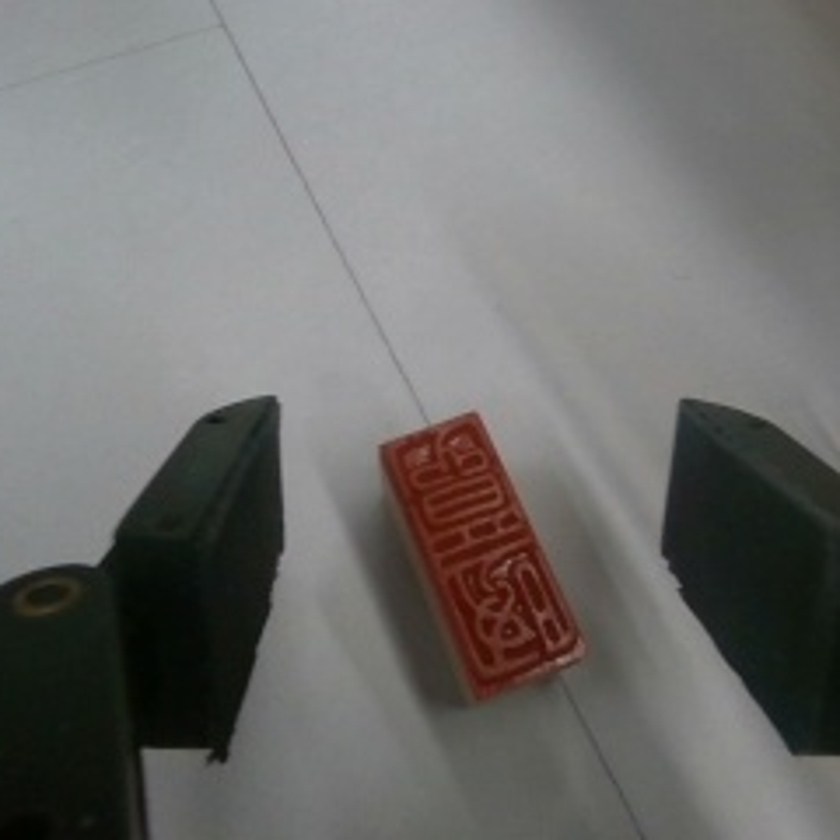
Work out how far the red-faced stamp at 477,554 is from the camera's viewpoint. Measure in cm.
9.8 centimeters

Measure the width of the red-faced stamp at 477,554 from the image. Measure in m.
0.016 meters

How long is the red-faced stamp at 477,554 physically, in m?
0.034 meters

